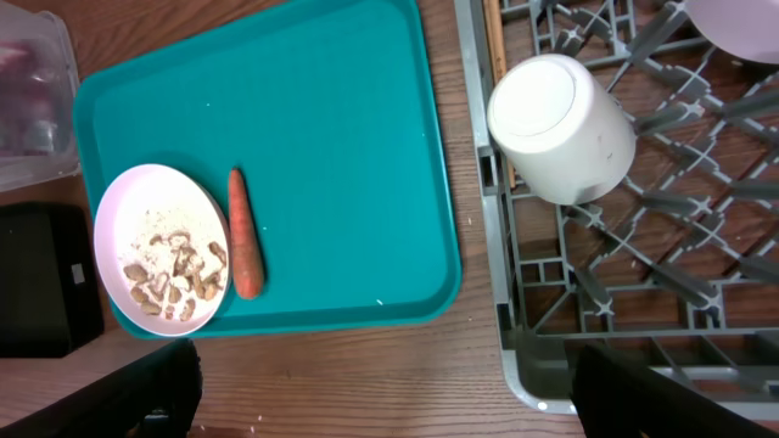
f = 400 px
The gripper is lined up with the teal plastic tray at pixel <287, 96> once it moves 3.8 inches left and 0.8 inches up.
In the photo, the small orange carrot at pixel <247, 259> is found to the left of the gripper.
Relative to the gripper, the round white bowl at pixel <152, 183> is on the left.
The along-axis distance from the fingertips to the small orange carrot at pixel <247, 259> works out to 10.2 inches.
